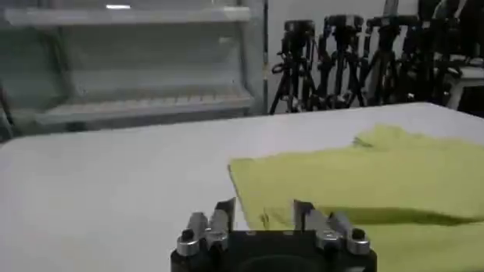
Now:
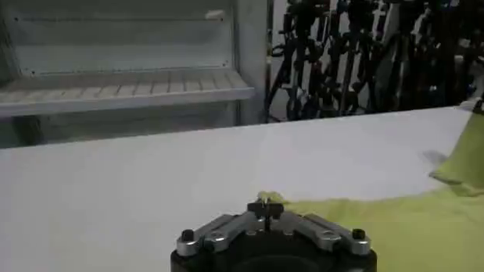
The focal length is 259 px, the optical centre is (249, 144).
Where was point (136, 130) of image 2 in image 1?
hidden
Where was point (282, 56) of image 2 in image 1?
[281, 73]
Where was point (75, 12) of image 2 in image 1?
[117, 44]
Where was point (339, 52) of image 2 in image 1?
[329, 68]
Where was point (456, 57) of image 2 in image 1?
[434, 69]
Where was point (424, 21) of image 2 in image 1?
[406, 40]
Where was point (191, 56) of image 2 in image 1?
[206, 75]
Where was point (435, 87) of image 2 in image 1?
[413, 95]
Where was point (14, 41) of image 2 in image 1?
[71, 67]
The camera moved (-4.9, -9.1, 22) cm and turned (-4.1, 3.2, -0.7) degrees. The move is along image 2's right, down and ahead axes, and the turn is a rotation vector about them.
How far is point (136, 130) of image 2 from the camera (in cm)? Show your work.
In image 1: hidden, so can't triangulate
Depth by eye ≈ 124.5 cm
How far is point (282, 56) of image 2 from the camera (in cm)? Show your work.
In image 1: (281, 73)
Lens distortion: small
Without the rotation = (281, 73) rotated by (4.1, -3.2, 0.7) degrees = (268, 53)
Disparity in x = 268 - 282 = -14 px
Pixels from centre = 268 - 249 = 19 px
Depth = (focal length × move right - pixels from centre × move ahead) / disparity = (259 × (-4.9) - 19 × 22) / (-14) = (-1269.1 - 418) / (-14) = -1687.1 / (-14) = 120.5 cm
